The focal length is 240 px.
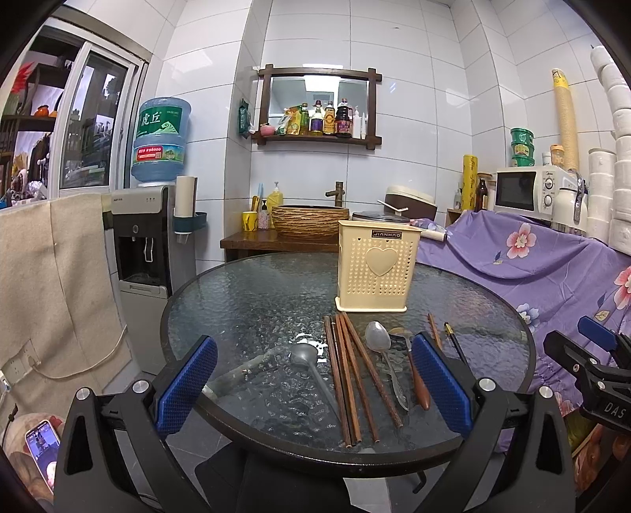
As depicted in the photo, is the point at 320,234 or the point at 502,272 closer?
the point at 502,272

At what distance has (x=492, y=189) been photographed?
103.5 cm

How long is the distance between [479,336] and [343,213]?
869mm

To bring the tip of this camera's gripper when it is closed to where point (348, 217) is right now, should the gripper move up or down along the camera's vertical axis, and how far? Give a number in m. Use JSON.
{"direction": "up", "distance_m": 0.268}

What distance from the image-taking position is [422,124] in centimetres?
127.0

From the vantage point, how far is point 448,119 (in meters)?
1.243

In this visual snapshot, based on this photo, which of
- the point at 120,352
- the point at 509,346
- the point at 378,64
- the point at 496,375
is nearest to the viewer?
the point at 496,375

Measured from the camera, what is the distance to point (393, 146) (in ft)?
4.348

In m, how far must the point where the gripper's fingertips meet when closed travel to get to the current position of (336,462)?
0.124

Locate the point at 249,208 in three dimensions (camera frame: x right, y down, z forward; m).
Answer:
(-0.409, -0.354, 1.441)

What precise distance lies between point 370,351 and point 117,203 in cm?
109.5

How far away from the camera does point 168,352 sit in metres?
0.270

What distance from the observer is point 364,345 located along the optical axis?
326 millimetres

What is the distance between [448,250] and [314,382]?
0.916 meters

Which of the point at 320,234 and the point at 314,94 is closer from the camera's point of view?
the point at 320,234

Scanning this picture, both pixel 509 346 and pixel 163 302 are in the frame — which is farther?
pixel 163 302

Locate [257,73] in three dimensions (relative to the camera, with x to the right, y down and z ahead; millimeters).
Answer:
(-368, -1222, 1152)

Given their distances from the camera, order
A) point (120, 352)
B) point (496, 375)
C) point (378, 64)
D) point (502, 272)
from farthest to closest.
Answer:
1. point (378, 64)
2. point (120, 352)
3. point (502, 272)
4. point (496, 375)

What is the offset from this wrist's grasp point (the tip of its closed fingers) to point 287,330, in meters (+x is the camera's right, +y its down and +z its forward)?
(-0.042, 0.065, 0.230)

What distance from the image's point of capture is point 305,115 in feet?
3.997

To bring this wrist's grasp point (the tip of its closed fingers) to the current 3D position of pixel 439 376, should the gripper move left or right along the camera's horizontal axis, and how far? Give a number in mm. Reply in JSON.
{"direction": "right", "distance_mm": 50}

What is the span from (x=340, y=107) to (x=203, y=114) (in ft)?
2.491

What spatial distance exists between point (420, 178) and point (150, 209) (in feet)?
4.890

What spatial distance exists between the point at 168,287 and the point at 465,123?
6.657 feet

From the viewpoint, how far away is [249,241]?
1.038 meters

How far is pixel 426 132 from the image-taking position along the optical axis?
4.216 ft

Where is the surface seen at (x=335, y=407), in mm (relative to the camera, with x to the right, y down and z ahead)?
(21, 145, 217)
